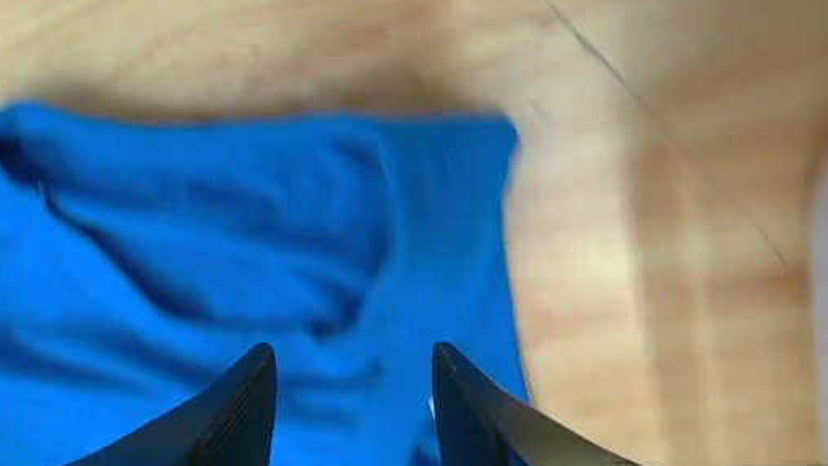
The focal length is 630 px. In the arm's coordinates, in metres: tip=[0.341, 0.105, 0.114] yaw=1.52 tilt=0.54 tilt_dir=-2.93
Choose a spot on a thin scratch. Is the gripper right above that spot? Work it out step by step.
Thin scratch: at (583, 41)
Spot straight below the gripper: (391, 251)
Error right in the picture ≈ 0.060 m
Error up in the picture ≈ 0.072 m
Picture right, in the arm's axes = (cos(yaw), sin(yaw)) = (cos(1.52), sin(1.52)) = (0.051, 0.999)
Picture up, in the arm's axes = (-sin(yaw), cos(yaw)) = (-0.999, 0.051)
Move = error right × picture right + error up × picture up = 0.060 × (0.051, 0.999) + 0.072 × (-0.999, 0.051) = (-0.069, 0.064) m
Goal = tip + move = (0.341, 0.105) + (-0.069, 0.064) = (0.272, 0.169) m
Distance to move = √((-0.069)² + 0.064²) = 0.094 m
Lined up (within 0.02 m)? 0.094 ≥ 0.02, so no
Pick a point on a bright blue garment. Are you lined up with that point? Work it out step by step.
Bright blue garment: at (67, 273)
Spot straight below the gripper: (391, 251)
Error right in the picture ≈ -0.128 m
Error up in the picture ≈ -0.015 m
Picture right, in the arm's axes = (cos(yaw), sin(yaw)) = (cos(1.52), sin(1.52)) = (0.051, 0.999)
Picture up, in the arm's axes = (-sin(yaw), cos(yaw)) = (-0.999, 0.051)
Move = error right × picture right + error up × picture up = -0.128 × (0.051, 0.999) + (-0.015) × (-0.999, 0.051) = (0.008, -0.129) m
Goal = tip + move = (0.341, 0.105) + (0.008, -0.129) = (0.349, -0.024) m
Distance to move = √(0.008² + (-0.129)²) = 0.129 m
Lined up (within 0.02 m)? 0.129 ≥ 0.02, so no
